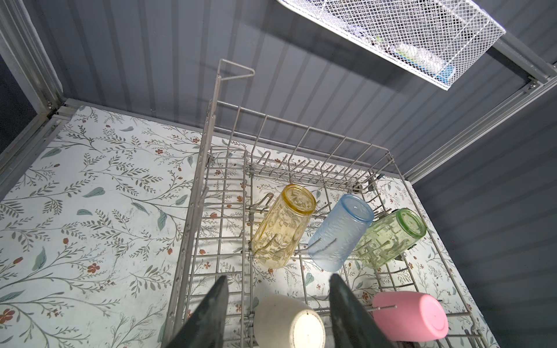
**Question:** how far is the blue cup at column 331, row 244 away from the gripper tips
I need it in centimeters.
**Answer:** about 30.5 centimeters

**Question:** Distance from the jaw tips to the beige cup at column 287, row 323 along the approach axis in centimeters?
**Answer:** about 7.6 centimeters

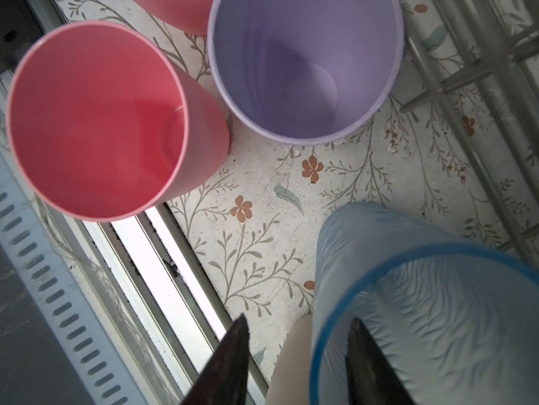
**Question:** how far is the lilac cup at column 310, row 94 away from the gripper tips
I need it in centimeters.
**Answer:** about 16.1 centimeters

